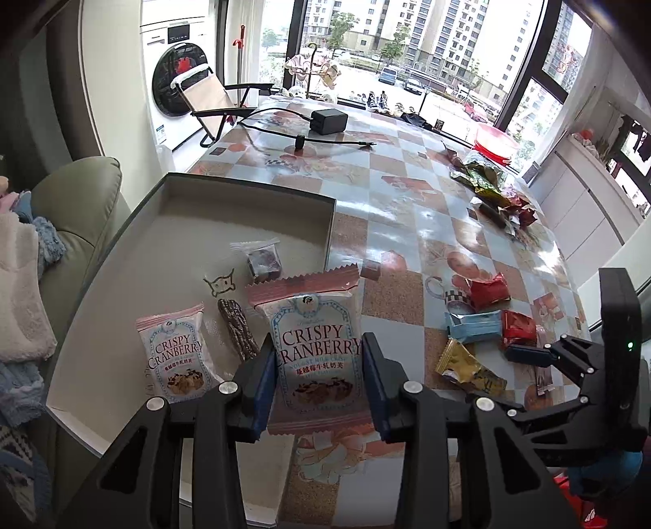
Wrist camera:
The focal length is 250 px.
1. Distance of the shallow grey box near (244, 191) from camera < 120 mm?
no
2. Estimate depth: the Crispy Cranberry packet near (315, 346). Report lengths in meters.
It's about 0.107 m away.
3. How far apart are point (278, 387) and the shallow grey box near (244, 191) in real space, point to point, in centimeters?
Around 21.8 cm, point to point.
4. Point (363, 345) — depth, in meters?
Its depth is about 0.106 m.
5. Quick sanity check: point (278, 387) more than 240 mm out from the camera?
no
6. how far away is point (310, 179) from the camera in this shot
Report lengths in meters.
0.322 m.
